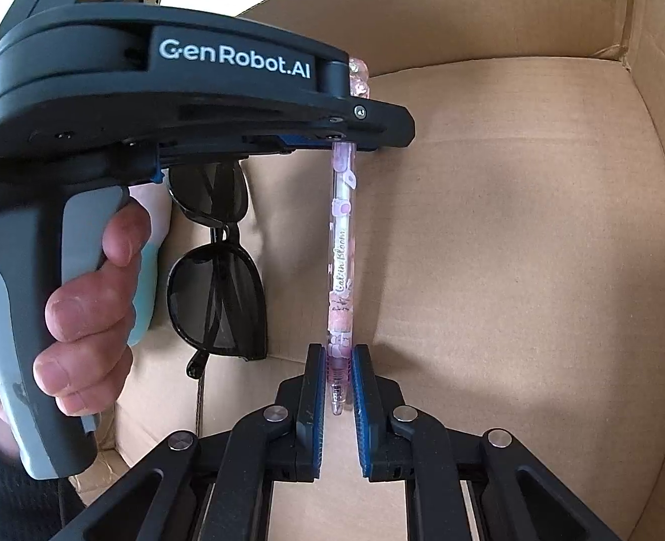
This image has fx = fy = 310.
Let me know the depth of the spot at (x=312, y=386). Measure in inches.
3.7 inches

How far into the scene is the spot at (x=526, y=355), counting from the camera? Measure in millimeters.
103 millimeters

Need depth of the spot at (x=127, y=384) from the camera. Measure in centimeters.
26.0 centimeters

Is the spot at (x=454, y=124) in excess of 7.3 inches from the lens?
No

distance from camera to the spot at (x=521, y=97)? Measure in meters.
0.120 meters

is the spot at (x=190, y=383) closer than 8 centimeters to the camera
No

